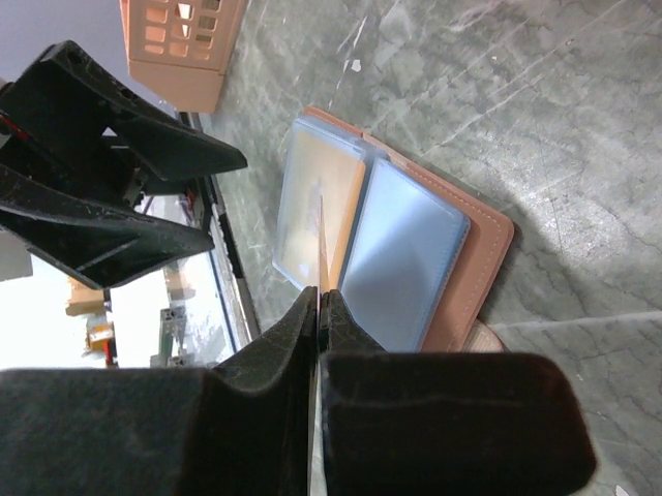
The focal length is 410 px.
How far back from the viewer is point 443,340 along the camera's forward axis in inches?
6.24

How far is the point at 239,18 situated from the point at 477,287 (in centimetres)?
33.3

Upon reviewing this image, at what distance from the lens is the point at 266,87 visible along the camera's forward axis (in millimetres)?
319

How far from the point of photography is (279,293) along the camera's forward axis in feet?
1.09

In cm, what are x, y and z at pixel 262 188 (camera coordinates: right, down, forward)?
(-6.5, -4.8, 34.6)

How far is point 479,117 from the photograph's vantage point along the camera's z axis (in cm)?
14.5

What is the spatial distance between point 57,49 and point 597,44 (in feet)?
0.88

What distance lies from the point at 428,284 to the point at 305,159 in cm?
10.3

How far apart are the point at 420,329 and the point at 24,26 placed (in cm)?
75.9

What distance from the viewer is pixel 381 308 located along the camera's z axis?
186 mm

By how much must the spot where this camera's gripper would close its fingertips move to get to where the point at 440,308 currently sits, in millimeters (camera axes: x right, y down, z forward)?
(42, 8, 8)

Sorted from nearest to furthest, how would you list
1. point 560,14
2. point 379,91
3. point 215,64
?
point 560,14 < point 379,91 < point 215,64

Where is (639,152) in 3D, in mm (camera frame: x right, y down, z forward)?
(77, -24, 103)

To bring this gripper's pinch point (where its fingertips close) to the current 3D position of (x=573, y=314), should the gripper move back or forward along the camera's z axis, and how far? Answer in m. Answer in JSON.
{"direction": "back", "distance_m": 0.028}

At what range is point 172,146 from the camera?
0.26m

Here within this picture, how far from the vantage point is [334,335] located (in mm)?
96

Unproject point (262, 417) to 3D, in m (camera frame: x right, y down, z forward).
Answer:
(-0.009, 0.021, 0.049)

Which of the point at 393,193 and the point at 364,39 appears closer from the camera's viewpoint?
the point at 393,193

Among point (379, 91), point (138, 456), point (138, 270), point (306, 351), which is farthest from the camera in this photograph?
point (138, 270)

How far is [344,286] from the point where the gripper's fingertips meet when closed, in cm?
6.2

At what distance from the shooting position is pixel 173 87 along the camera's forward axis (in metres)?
0.41

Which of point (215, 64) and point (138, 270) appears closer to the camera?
point (138, 270)

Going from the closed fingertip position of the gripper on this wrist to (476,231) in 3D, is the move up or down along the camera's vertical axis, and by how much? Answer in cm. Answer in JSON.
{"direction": "up", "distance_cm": 2.1}

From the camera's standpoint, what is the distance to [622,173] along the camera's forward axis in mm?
107

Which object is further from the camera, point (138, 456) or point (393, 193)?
point (393, 193)

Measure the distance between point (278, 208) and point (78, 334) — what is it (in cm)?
297.8

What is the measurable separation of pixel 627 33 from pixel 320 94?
0.17m
